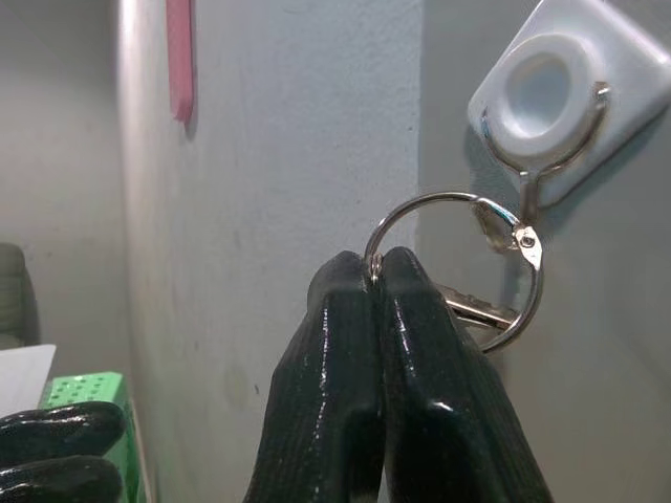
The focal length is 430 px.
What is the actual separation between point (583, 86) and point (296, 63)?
7.09 inches

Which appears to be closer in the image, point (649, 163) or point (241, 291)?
point (649, 163)

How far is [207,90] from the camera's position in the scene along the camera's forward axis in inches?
17.49

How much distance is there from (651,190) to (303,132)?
179 millimetres

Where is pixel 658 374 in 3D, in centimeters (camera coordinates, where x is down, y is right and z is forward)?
(2.5, 6.4, 8.3)

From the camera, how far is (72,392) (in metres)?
0.92

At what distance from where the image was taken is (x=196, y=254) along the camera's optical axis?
21.11 inches

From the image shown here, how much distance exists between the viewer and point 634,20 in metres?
0.08

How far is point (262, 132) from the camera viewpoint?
0.30m

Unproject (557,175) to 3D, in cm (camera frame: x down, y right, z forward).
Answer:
(-1.7, 5.2, 9.7)

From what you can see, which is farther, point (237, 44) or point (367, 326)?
point (237, 44)

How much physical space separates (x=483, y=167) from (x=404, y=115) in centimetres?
4.8

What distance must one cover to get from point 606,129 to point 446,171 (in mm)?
51

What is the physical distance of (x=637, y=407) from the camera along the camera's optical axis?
0.09 metres

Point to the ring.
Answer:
(460,268)

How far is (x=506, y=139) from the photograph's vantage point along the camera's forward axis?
109mm

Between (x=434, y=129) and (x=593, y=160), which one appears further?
(x=434, y=129)

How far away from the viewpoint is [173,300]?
0.78 meters
